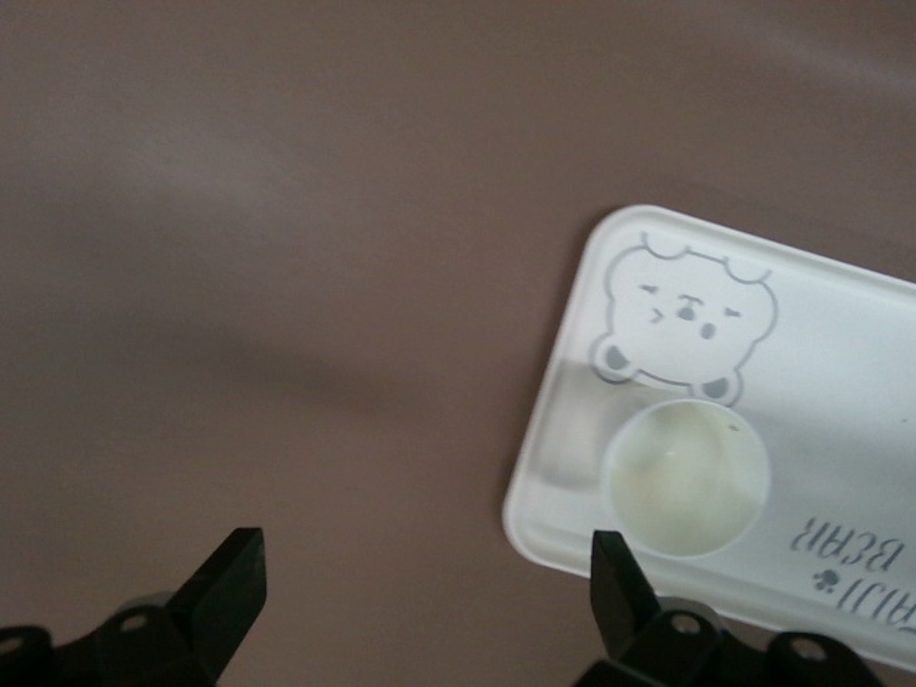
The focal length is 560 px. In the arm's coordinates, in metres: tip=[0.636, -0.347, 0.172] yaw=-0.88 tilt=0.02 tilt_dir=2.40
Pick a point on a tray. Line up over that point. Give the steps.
Tray: pixel (858, 359)
Going straight down, the gripper lands at: (451, 425)
Offset right in the image: about 0.243 m
Offset up in the image: about 0.037 m
Image right, in the arm's axes = (cos(yaw), sin(yaw)) = (cos(-0.88), sin(-0.88)) = (0.637, -0.771)
Image up, in the arm's axes = (-sin(yaw), cos(yaw)) = (0.771, 0.637)
Move = offset right * image right + offset up * image up = 0.243 * (0.637, -0.771) + 0.037 * (0.771, 0.637) = (0.183, -0.164) m
Target = tip + move = (0.636, -0.347) + (0.183, -0.164) = (0.819, -0.511) m
Distance to move = sqrt(0.183^2 + (-0.164)^2) = 0.246 m
Lined up before the move (within 0.02 m)? 0.246 >= 0.02, so no
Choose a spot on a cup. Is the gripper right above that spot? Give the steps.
Cup: pixel (684, 477)
Going straight down, the gripper lands at: (451, 425)
Offset right in the image: about 0.141 m
Offset up in the image: about -0.034 m
Image right, in the arm's axes = (cos(yaw), sin(yaw)) = (cos(-0.88), sin(-0.88)) = (0.637, -0.771)
Image up, in the arm's axes = (-sin(yaw), cos(yaw)) = (0.771, 0.637)
Move = offset right * image right + offset up * image up = 0.141 * (0.637, -0.771) + (-0.034) * (0.771, 0.637) = (0.064, -0.130) m
Target = tip + move = (0.636, -0.347) + (0.064, -0.130) = (0.700, -0.477) m
Distance to move = sqrt(0.064^2 + (-0.130)^2) = 0.145 m
Lined up (within 0.02 m)? 0.145 >= 0.02, so no
